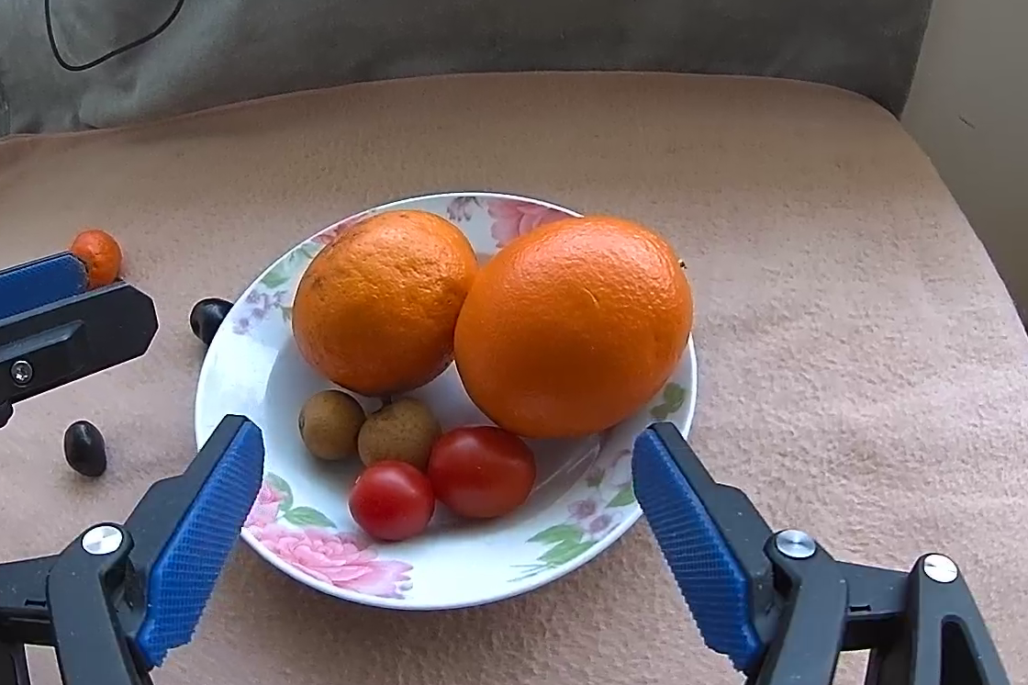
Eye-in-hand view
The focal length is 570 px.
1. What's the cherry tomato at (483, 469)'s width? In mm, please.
33 mm.
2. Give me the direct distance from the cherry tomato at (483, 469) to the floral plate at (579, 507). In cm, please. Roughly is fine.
3 cm.
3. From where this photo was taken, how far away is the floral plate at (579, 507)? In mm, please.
154 mm.
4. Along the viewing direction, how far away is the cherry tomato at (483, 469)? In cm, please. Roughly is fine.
16 cm.
